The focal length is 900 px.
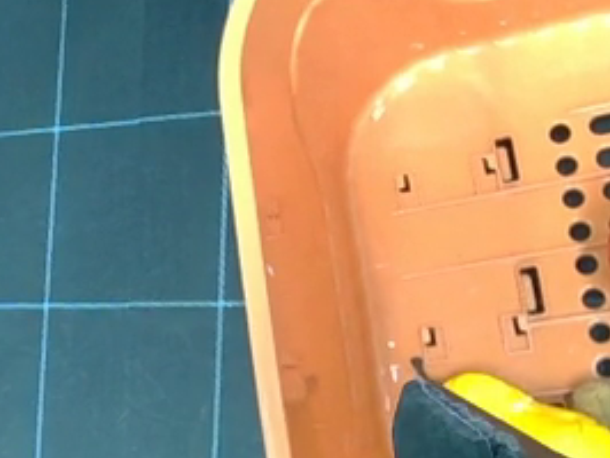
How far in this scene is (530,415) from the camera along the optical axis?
15.24 inches

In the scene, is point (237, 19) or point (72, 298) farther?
point (72, 298)

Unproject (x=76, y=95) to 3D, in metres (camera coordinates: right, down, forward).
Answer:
(-0.138, -0.081, 0.537)

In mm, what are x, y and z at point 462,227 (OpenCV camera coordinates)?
(73, 0, 447)

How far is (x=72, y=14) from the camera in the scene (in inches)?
21.58

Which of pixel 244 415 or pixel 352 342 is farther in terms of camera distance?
pixel 244 415

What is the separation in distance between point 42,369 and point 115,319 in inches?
2.16

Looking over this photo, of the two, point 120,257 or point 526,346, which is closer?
point 526,346

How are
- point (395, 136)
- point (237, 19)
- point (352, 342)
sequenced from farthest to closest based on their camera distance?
point (395, 136) > point (352, 342) > point (237, 19)

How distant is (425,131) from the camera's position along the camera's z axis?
1.509ft

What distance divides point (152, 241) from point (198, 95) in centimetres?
8.8

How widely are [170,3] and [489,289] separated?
9.81 inches

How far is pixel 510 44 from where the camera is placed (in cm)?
45.8

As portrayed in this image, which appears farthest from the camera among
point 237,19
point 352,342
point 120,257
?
point 120,257

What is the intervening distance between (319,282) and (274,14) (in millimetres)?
107

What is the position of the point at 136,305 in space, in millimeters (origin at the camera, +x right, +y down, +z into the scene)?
(-96, 43, 501)

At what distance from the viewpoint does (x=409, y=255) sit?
0.449 meters

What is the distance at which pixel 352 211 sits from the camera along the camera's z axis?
45.5 cm

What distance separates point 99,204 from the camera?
0.519 metres

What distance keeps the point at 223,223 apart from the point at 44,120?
5.38 inches

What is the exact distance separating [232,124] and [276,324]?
7.3 cm

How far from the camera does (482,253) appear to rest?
17.42 inches

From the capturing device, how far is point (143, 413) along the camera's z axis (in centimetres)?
48.8
